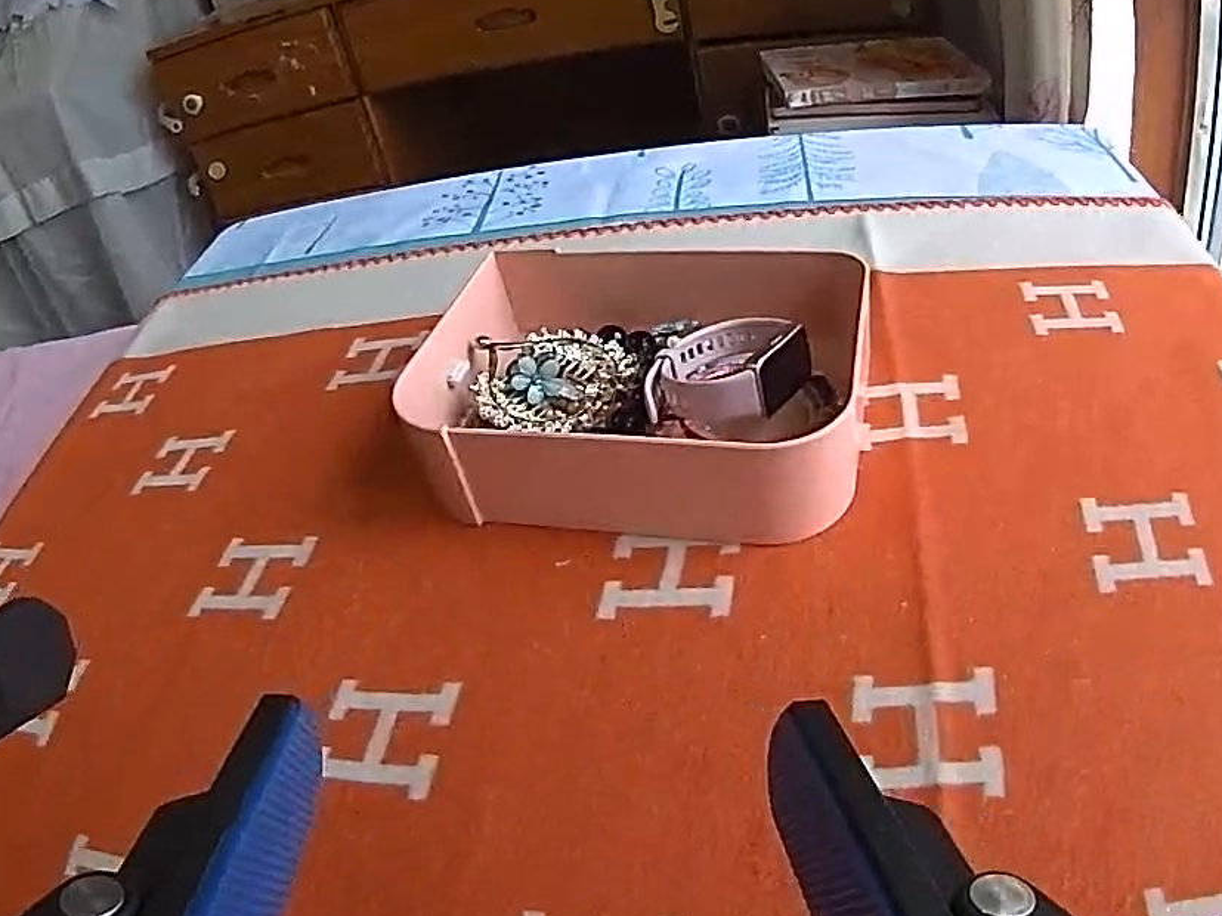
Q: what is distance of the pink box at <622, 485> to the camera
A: 319 mm
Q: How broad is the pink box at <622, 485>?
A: 189 mm
